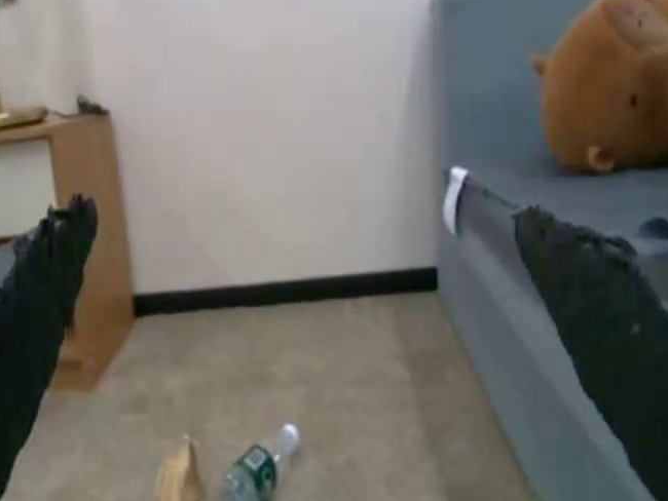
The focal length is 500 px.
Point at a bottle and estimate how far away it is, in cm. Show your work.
Pixel: (258, 473)
Edge pixels: (237, 460), (278, 481)
Span in pixels = √((278 − 237)² + (481 − 460)²) = 46 px
Physical span ≈ 6.9 cm
Distance from the camera = focal length × physical span ÷ span in pixels = 500 × 6.9 ÷ 46 = 75.0 cm
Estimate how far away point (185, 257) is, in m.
1.395
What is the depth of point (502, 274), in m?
0.711
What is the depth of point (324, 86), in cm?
127.8
